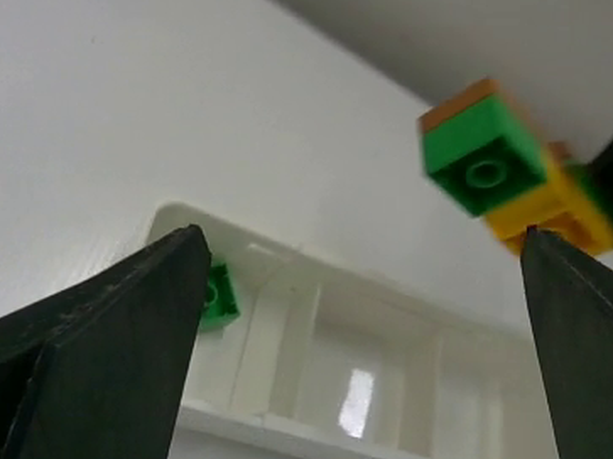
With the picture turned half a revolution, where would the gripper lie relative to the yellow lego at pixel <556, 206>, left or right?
Right.
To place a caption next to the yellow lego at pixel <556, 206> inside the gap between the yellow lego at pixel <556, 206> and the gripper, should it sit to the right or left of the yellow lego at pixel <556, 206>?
Left.
